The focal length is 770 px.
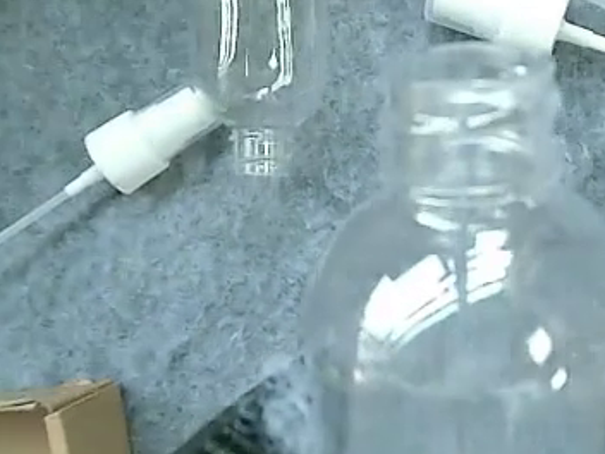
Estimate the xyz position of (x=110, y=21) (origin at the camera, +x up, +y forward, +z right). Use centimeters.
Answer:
(6.9, 27.7, -6.4)

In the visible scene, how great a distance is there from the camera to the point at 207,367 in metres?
0.276

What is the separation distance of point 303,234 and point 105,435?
0.306 ft

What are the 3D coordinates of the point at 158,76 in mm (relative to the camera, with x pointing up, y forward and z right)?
(51, 274, -48)

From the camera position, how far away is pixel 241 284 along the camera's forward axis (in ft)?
0.887

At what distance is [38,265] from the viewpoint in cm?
29.1

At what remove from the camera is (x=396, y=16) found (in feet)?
0.819

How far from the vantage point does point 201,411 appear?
0.910 ft

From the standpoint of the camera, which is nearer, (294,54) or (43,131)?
(294,54)

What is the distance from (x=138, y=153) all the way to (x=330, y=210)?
0.063 meters

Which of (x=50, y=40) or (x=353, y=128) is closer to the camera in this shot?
(x=353, y=128)

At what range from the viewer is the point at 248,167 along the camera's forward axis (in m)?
0.267

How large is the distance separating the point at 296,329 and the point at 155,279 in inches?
2.09

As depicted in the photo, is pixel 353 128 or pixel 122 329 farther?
pixel 122 329

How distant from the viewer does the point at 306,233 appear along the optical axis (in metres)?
0.263

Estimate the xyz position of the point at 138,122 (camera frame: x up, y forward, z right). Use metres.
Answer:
(0.033, 0.257, -0.052)

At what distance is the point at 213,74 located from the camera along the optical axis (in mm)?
268

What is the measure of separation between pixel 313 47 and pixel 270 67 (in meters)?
0.016

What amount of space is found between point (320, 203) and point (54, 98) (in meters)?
0.101

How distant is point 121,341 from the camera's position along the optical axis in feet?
0.932
